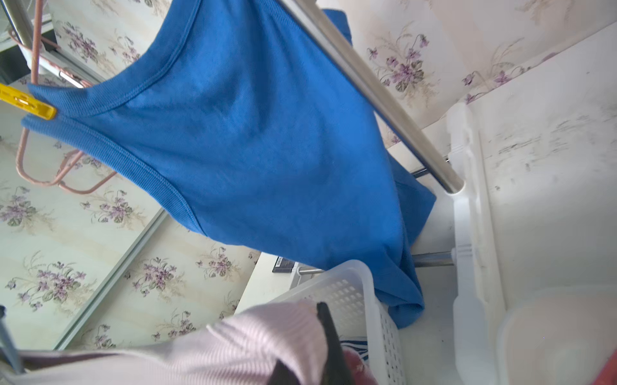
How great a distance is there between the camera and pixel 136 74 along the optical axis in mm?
225

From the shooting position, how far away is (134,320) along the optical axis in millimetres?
682

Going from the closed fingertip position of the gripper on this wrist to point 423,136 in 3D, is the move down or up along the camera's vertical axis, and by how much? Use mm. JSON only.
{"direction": "up", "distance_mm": 107}

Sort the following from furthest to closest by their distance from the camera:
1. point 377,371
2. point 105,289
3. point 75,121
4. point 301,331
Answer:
point 105,289 > point 75,121 > point 377,371 > point 301,331

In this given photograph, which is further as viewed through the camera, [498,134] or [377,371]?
[498,134]

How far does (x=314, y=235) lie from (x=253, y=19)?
0.849 ft

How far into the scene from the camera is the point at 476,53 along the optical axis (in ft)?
1.33

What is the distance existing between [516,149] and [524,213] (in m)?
0.10

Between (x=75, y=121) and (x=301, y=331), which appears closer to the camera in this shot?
(x=301, y=331)

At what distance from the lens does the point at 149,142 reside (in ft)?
0.79

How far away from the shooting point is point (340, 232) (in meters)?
0.31

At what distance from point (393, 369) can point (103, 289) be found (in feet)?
2.69

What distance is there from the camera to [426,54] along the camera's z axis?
0.43m

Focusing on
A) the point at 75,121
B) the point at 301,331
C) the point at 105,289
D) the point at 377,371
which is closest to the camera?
the point at 301,331

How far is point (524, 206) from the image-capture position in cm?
26.0

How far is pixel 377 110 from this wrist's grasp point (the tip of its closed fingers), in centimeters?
19.7

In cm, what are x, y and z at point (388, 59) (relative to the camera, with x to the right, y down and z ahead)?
(16.7, -26.3, 46.3)

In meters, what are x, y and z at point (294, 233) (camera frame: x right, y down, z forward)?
(-0.022, 0.053, 0.295)

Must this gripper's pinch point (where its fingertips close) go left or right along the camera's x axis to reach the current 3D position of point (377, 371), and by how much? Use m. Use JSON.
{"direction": "right", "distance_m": 0.056}

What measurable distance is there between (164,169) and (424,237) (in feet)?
1.22

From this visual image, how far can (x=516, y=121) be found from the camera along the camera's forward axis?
1.082 ft

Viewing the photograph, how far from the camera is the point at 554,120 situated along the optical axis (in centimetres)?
28.6

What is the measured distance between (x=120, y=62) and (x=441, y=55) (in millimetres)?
945

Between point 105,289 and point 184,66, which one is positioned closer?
point 184,66

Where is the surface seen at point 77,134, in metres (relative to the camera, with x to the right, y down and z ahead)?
(-0.238, -0.054, 0.220)

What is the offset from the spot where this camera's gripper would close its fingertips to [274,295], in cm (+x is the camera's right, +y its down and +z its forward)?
(-10.3, 22.6, 52.2)

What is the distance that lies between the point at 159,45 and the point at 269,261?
2.194 ft
